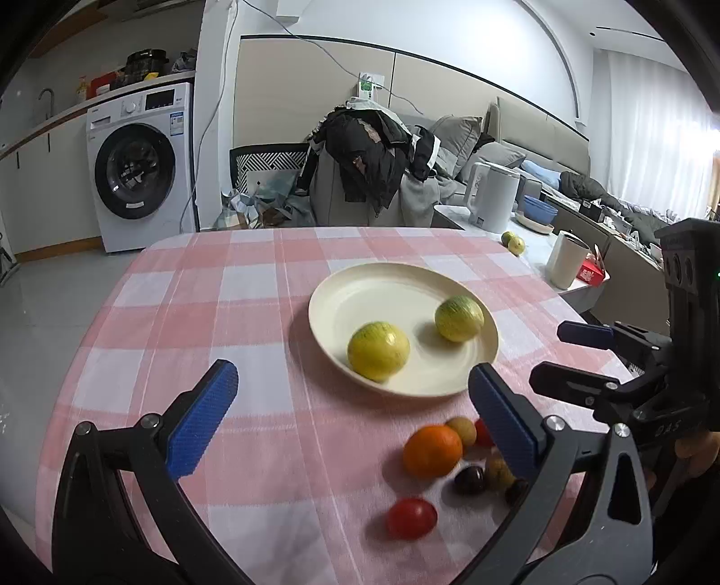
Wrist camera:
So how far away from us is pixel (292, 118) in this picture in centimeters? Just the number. 154
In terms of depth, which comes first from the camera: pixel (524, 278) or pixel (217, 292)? pixel (217, 292)
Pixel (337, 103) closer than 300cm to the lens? Yes.
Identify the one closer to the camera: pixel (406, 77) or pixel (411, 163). pixel (411, 163)
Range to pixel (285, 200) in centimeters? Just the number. 163
